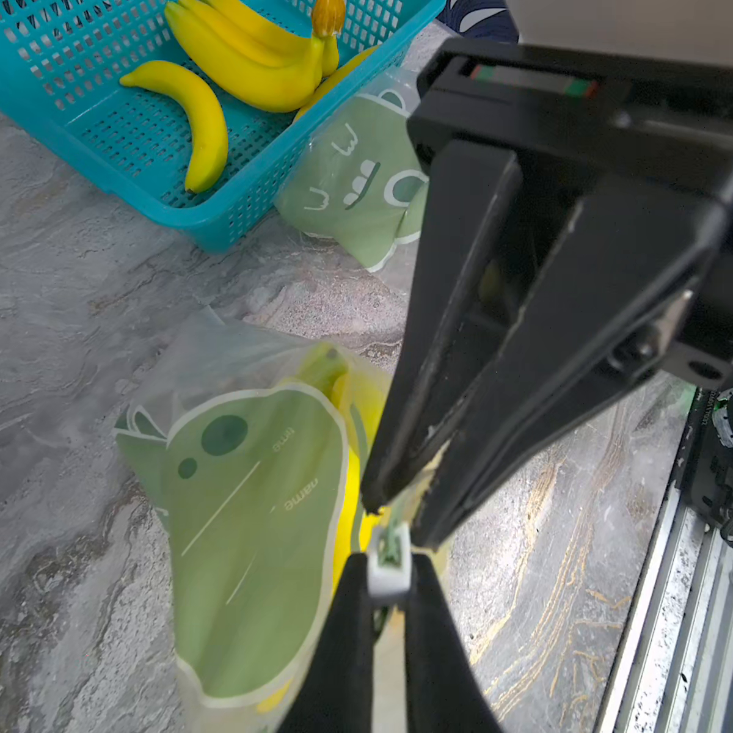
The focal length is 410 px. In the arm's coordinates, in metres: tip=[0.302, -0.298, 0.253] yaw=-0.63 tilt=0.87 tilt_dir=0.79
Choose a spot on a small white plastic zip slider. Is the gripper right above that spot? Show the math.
Small white plastic zip slider: at (390, 564)
Going straight down, the gripper lands at: (393, 578)
Offset right in the image ≈ -0.002 m
Offset up in the image ≈ 0.003 m
Image right, in the arm's axes = (cos(yaw), sin(yaw)) = (cos(-0.63), sin(-0.63)) = (0.808, -0.589)
Image up, in the arm's axes = (-sin(yaw), cos(yaw)) = (0.589, 0.808)
Move = offset right × image right + offset up × image up = -0.002 × (0.808, -0.589) + 0.003 × (0.589, 0.808) = (0.000, 0.004) m
Goal = tip + move = (0.302, -0.298) + (0.000, 0.004) = (0.302, -0.294) m
Length of the move = √(0.000² + 0.004²) = 0.004 m
Lined up (within 0.02 m)? 0.004 < 0.02, so yes
